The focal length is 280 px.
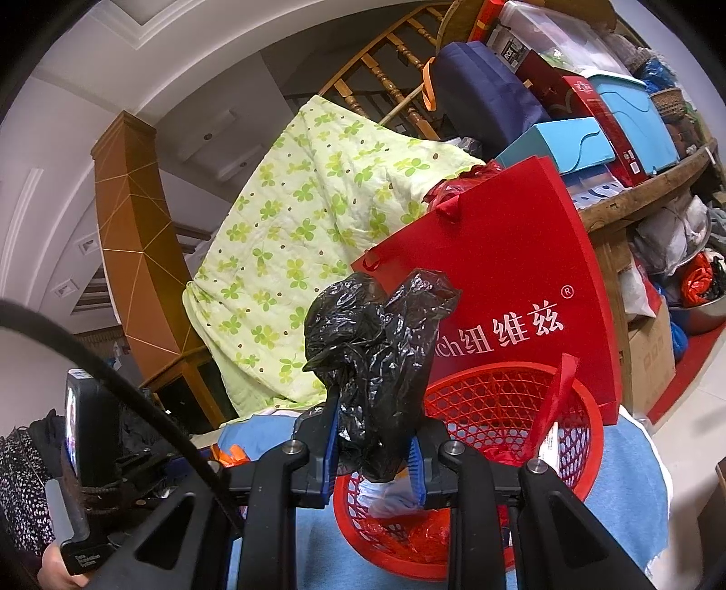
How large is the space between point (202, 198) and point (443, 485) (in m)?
3.789

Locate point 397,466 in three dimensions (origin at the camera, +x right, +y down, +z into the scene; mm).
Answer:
(12, 58, 99)

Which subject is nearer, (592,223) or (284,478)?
(284,478)

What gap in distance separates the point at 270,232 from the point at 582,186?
47.81 inches

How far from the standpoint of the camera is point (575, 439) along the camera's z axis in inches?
6.58

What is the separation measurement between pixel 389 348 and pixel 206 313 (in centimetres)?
137.7

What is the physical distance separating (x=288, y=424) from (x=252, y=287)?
2.217 ft

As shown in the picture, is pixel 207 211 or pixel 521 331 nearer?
pixel 521 331

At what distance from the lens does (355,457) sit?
0.325 ft

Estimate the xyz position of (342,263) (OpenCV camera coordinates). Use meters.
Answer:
(-0.104, -0.241, 1.157)

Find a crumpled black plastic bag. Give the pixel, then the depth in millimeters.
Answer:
(372, 344), 100 millimeters

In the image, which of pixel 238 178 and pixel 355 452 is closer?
pixel 355 452

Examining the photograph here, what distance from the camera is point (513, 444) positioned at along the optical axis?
0.277 m

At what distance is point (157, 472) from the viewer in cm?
14.8

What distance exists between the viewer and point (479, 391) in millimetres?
302

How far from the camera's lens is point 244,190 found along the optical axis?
122.5 cm

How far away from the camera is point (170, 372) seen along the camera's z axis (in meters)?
1.077

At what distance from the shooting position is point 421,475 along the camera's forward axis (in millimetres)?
72
